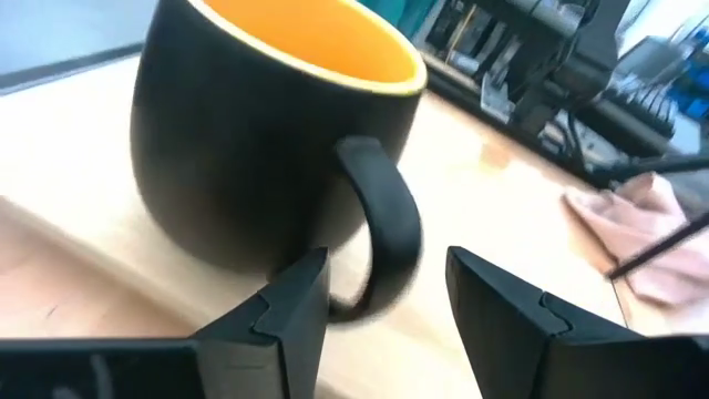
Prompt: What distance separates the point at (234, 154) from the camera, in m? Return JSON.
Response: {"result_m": 0.103}

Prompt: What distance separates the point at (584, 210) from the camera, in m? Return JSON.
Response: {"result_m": 0.442}

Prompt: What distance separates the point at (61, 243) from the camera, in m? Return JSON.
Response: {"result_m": 0.154}

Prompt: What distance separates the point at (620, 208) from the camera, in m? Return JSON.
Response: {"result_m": 0.412}

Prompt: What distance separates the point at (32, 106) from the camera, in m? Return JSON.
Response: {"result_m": 0.183}

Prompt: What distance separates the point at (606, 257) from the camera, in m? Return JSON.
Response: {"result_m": 0.414}

